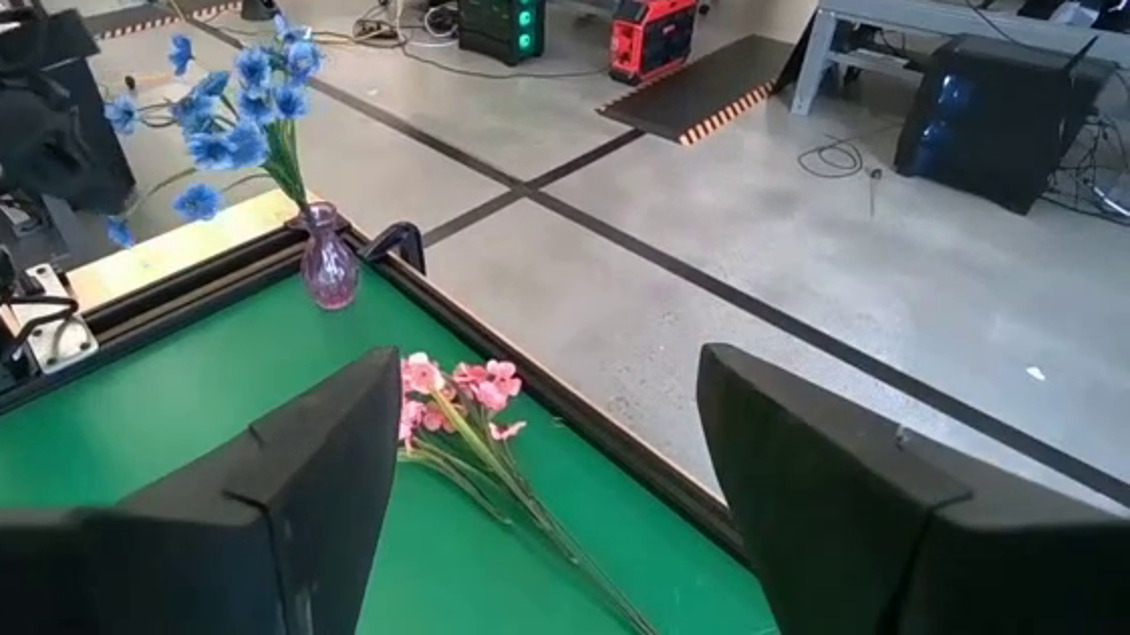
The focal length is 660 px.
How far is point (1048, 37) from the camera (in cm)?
210.0
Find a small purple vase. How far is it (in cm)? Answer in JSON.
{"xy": [331, 265], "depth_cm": 66.1}
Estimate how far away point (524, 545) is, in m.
0.485
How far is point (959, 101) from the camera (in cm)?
224.0
